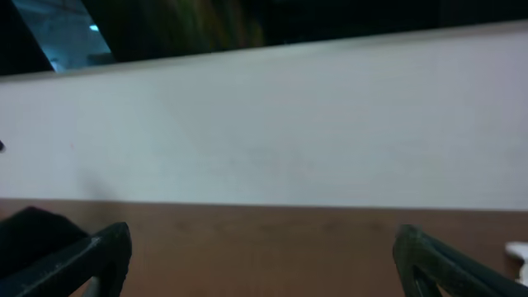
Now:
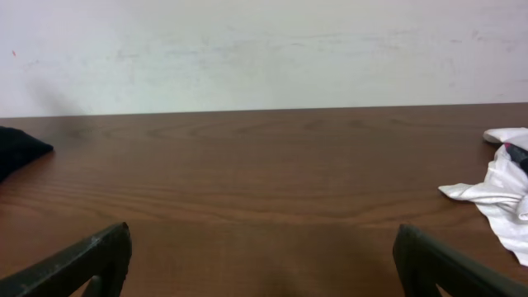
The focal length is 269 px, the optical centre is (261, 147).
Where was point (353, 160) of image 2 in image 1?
[372, 268]
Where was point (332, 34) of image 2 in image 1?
[347, 143]
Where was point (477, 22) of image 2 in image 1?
[478, 138]
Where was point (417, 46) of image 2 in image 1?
[426, 156]
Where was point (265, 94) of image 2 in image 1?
[286, 191]
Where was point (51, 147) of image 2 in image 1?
[88, 234]
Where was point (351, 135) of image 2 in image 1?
[370, 239]
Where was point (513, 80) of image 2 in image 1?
[526, 189]
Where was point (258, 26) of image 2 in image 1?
[282, 135]
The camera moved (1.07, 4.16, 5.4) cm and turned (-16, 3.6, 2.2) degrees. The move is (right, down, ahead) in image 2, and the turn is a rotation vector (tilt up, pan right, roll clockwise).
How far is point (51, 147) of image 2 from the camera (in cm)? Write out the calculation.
In image 1: (88, 234)
Lens distortion: small
Without the rotation = (88, 234) rotated by (16, -3.6, -2.2) degrees = (75, 165)
Shift in x = 75 − 51 = 24 px
Pixels from centre = 75 − 261 = -186 px
Depth = (focal length × move right − pixels from centre × move ahead) / shift = (269 × 1.07 − (-186) × 5.4) / 24 = (287.83 − (-1004.4)) / 24 = 1292.23 / 24 = 53.8 cm
